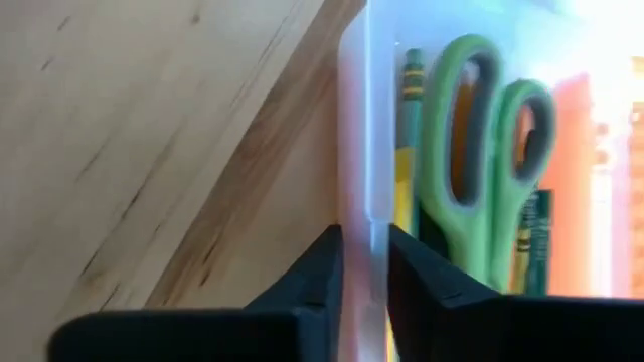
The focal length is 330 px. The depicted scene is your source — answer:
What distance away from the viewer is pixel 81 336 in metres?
0.036

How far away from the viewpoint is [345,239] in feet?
0.340

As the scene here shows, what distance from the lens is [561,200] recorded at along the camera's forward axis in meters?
0.148

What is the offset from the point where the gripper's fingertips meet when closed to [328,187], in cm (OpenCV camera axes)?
(-1.0, -1.7, 1.2)

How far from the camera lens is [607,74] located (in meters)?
0.154

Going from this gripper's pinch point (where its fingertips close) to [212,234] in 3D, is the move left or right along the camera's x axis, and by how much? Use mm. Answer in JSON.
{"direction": "left", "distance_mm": 47}

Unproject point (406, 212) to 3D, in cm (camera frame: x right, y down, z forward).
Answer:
(2.5, 1.0, 10.4)

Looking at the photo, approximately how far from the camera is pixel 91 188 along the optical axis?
88mm

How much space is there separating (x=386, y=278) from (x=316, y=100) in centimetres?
6.7

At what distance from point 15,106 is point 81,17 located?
1.12 inches

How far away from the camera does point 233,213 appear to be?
0.348 feet

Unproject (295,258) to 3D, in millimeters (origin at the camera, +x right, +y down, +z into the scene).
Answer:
(-11, 27, 116)

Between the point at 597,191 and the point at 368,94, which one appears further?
the point at 597,191

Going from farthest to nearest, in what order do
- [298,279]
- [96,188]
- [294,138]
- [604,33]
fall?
[604,33]
[294,138]
[96,188]
[298,279]

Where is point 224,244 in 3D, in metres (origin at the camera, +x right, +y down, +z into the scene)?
(-0.033, 0.020, 0.105)

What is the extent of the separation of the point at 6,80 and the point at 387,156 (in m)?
0.102

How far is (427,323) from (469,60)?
0.093 meters

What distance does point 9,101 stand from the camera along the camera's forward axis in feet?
0.264

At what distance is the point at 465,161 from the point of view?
0.114 metres

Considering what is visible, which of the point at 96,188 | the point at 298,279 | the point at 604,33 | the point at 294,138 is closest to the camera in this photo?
the point at 298,279

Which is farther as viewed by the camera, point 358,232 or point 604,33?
point 604,33

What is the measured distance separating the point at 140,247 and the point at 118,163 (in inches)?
0.98

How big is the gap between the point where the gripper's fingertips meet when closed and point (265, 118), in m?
0.051

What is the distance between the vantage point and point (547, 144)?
0.127 m

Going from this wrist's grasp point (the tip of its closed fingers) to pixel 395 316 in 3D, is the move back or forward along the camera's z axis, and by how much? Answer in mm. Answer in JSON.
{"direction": "back", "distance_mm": 26}

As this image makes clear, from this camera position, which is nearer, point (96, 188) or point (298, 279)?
point (298, 279)

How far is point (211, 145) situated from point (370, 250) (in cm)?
5.9
